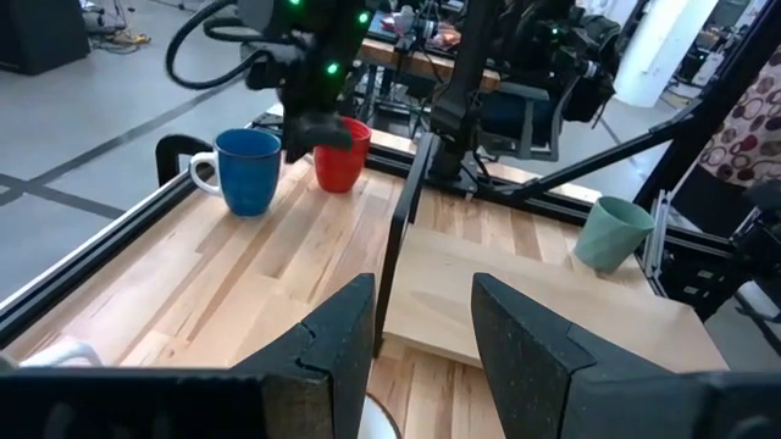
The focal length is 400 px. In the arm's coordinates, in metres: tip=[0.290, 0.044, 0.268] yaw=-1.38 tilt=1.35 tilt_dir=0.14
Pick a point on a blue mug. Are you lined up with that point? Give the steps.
Blue mug: pixel (245, 160)
Spot straight below the gripper: below the picture
Offset right in the picture ~ -0.168 m
Offset up in the picture ~ 0.380 m
Picture right, in the arm's axes = (cos(yaw), sin(yaw)) = (cos(-1.38), sin(-1.38)) = (0.190, -0.982)
Picture up, in the arm's axes = (-sin(yaw), cos(yaw)) = (0.982, 0.190)
Move = offset right * picture right + offset up * picture up = -0.168 * (0.190, -0.982) + 0.380 * (0.982, 0.190) = (0.341, 0.237) m
New position = tip + move = (0.290, 0.044) + (0.341, 0.237) = (0.631, 0.281) m
Length of the move = sqrt(0.341**2 + 0.237**2) = 0.415 m
Lined up (within 0.02 m)? 0.415 >= 0.02, so no
